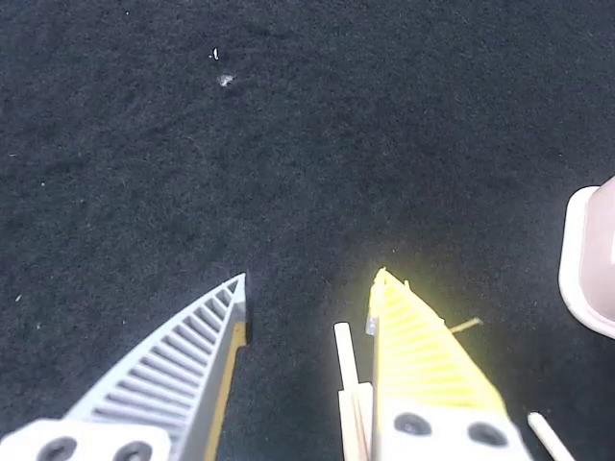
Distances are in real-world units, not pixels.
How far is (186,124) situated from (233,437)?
137mm

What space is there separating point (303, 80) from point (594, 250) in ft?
0.52

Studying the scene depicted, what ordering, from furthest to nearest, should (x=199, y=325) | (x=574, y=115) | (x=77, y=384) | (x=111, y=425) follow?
(x=574, y=115), (x=77, y=384), (x=199, y=325), (x=111, y=425)

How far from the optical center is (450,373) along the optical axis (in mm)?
93

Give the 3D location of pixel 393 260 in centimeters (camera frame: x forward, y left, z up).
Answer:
(19.1, -3.8, -1.3)

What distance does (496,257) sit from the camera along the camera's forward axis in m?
0.20

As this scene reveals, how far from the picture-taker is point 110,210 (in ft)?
0.60

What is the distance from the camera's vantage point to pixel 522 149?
22.5 centimetres

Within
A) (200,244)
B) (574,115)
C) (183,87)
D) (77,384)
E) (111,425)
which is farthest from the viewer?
(574,115)

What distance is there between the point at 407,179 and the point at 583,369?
110mm

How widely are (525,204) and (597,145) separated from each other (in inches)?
2.45

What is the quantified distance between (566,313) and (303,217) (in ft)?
0.40

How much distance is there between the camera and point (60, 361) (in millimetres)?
157

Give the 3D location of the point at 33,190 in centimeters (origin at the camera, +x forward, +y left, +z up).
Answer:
(18.3, 11.5, 1.7)

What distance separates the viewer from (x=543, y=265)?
0.20 metres

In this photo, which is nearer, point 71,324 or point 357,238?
point 71,324

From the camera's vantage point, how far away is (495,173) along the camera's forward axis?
0.711 feet

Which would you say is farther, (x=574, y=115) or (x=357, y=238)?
(x=574, y=115)

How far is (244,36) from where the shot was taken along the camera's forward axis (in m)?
0.23

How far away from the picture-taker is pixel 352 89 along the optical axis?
0.748 feet

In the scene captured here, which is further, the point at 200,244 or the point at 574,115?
the point at 574,115

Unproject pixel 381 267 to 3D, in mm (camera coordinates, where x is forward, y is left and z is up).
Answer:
(189, -33, -16)

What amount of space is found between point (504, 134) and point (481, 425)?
0.615 feet
